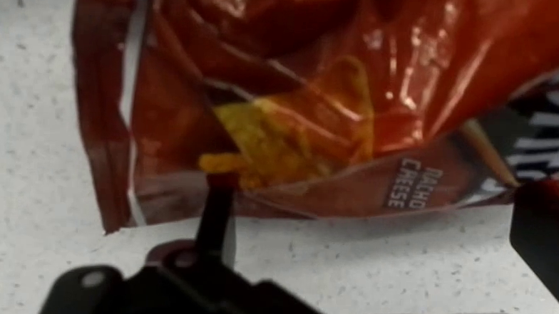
is the spot at (25, 262) further away than 100mm from cam
Answer:
Yes
The spot at (18, 46) vs the spot at (13, 241), which is nearer the lens?
Answer:
spot at (18, 46)
Which one is farther, camera-wise: the spot at (420, 296) or the spot at (56, 173)?
Answer:
spot at (420, 296)
Which of these two is further from the camera: the spot at (326, 255), the spot at (354, 39)?
Answer:
spot at (326, 255)
Length of the straight line joining the spot at (18, 46) and the spot at (56, 173)? (Unit: millimetres) A rough figure will do.
Answer:
47
